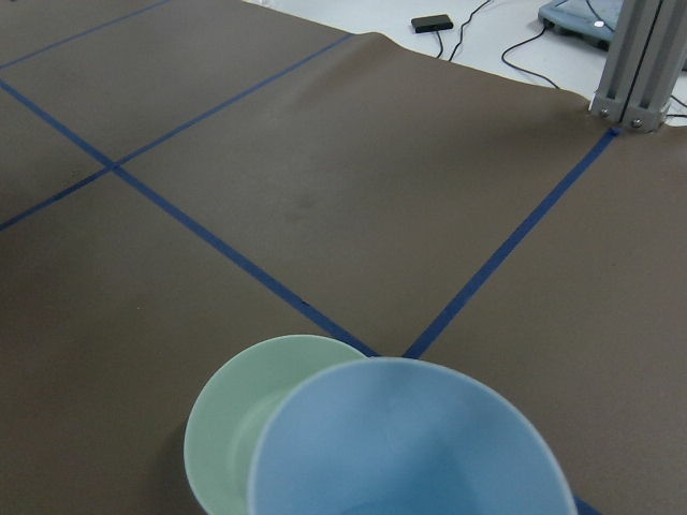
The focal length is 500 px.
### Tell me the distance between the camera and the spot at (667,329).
34.4 cm

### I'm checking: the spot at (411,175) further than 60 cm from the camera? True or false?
false

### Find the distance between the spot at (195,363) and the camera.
36.0 cm

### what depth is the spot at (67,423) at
33.9 cm

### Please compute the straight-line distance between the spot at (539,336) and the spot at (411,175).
20.2 cm

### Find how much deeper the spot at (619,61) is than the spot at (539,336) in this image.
14.3 cm

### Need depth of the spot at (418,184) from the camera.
47.2 cm

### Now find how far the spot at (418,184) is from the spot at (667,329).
23.4 cm

